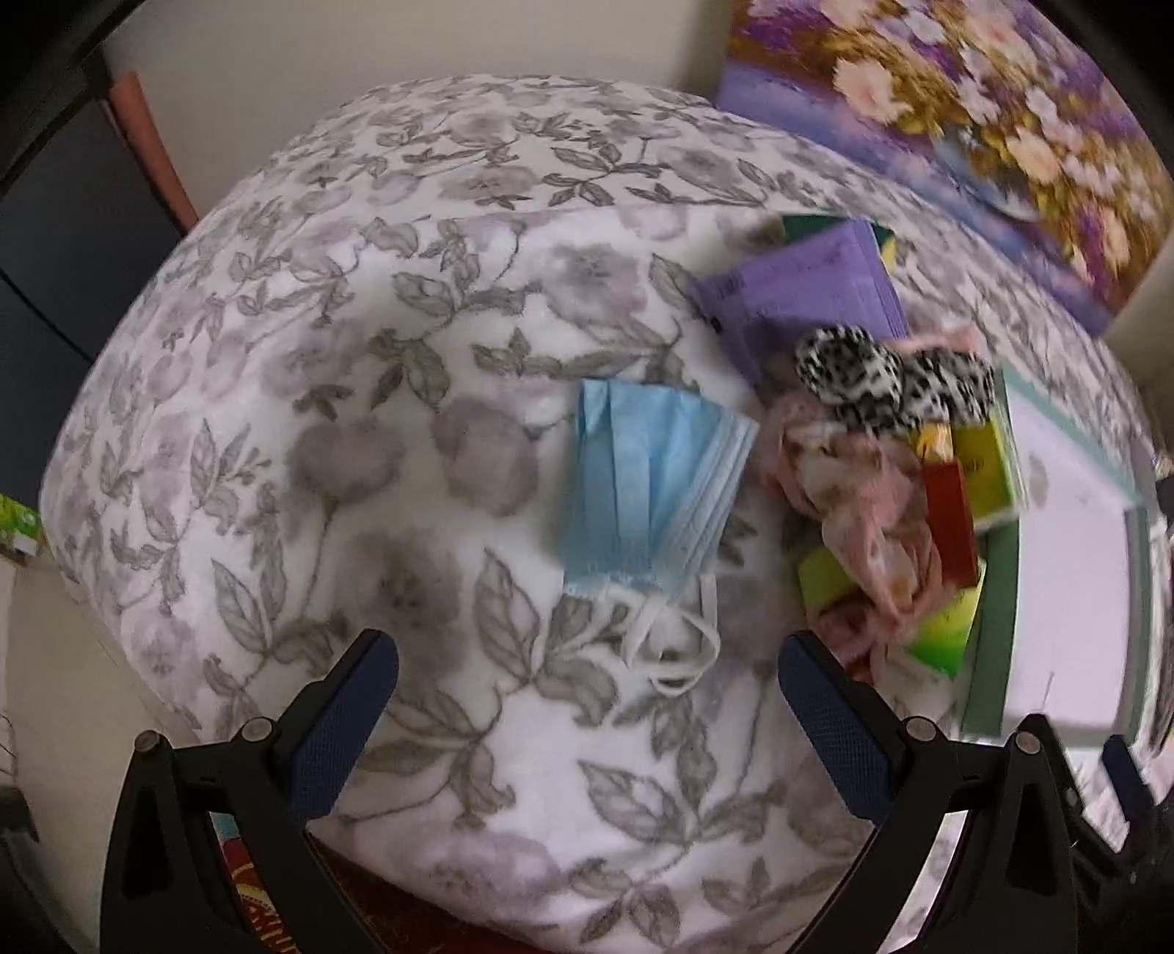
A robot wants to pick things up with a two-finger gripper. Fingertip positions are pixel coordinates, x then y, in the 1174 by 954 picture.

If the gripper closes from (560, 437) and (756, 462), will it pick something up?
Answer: No

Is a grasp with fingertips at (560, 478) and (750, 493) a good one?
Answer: Yes

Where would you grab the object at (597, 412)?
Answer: [[547, 439], [738, 534]]

